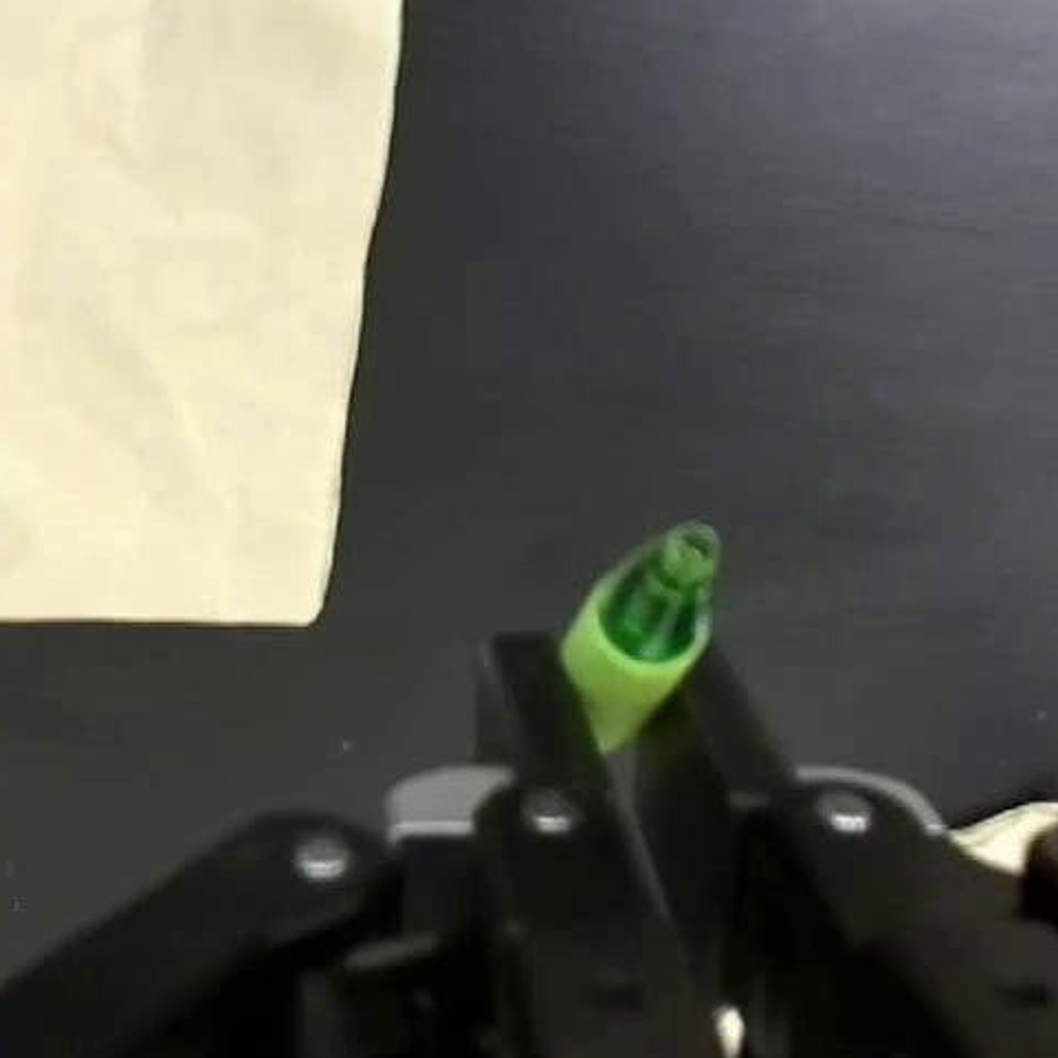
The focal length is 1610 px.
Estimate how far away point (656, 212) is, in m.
0.391
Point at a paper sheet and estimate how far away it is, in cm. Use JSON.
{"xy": [148, 84], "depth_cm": 35.5}
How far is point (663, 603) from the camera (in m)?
0.153
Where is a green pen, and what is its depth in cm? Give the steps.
Pixel: (636, 634)
Opposite edges: (595, 585), (689, 668)
Apparent span = sqrt((689 - 595)^2 + (668 - 585)^2) = 125 px
True span: about 1.2 cm
Depth = focal length * true span / apparent span = 1610 * 1.2 / 125 = 15.5 cm
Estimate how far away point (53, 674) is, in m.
0.426
